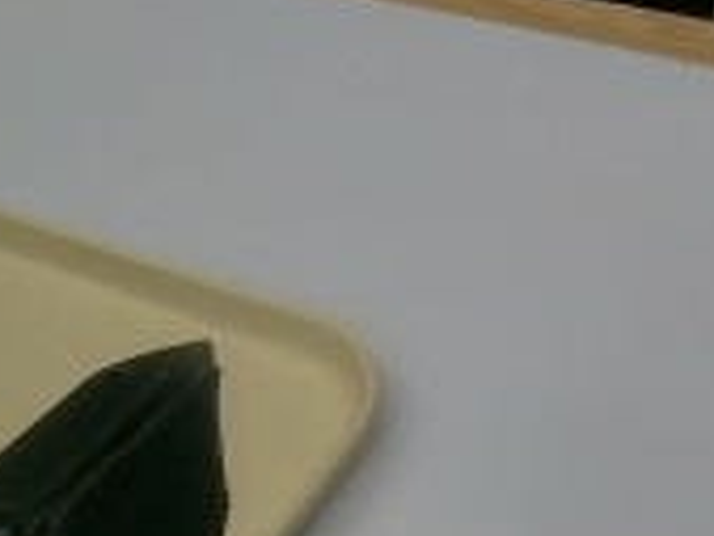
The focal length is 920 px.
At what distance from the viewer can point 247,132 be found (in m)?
0.383

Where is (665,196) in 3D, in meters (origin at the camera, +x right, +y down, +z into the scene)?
(0.113, -0.026, 0.327)

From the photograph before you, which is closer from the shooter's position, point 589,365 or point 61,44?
point 589,365

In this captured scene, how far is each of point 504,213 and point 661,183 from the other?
0.062m

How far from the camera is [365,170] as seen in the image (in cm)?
35.4

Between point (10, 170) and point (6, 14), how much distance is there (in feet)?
0.508

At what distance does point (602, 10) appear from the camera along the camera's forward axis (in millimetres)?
503

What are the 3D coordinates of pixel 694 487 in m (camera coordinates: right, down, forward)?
(0.087, 0.056, 0.223)

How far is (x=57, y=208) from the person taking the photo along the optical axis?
1.147 ft

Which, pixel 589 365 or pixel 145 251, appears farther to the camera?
pixel 145 251

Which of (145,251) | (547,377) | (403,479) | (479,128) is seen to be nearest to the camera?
(403,479)

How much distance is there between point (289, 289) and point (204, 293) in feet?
0.095

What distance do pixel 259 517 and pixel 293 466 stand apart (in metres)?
0.017

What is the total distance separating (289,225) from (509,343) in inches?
3.80

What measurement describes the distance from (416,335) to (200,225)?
0.096 metres

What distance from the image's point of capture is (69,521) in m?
0.067

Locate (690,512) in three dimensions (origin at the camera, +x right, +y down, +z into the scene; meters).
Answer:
(0.084, 0.061, 0.217)

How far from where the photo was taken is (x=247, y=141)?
379mm

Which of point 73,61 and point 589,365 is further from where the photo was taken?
point 73,61

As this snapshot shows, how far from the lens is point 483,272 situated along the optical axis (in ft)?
0.988

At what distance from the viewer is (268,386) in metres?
0.264

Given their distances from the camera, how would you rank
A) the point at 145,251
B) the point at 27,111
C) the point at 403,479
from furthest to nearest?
the point at 27,111, the point at 145,251, the point at 403,479

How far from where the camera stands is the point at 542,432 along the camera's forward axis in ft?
0.798
